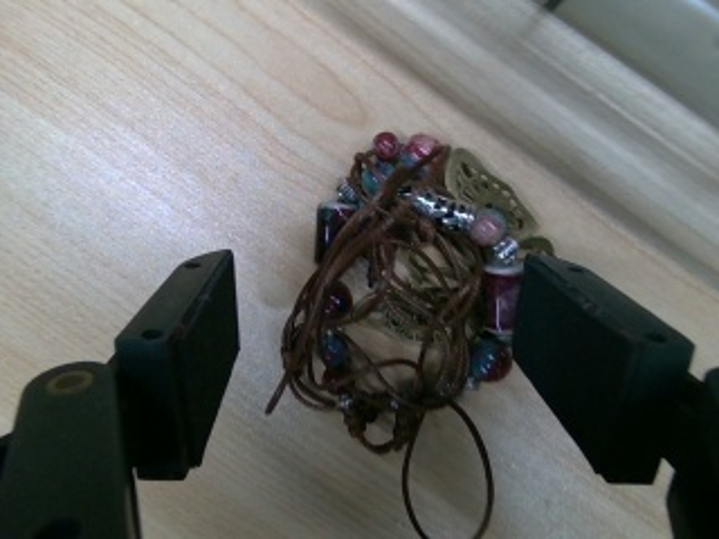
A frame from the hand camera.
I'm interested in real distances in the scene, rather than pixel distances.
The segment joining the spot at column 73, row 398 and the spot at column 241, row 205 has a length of 67 millimetres.
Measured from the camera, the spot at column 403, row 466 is 129 millimetres away.
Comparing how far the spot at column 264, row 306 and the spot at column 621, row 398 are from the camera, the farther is the spot at column 264, row 306.
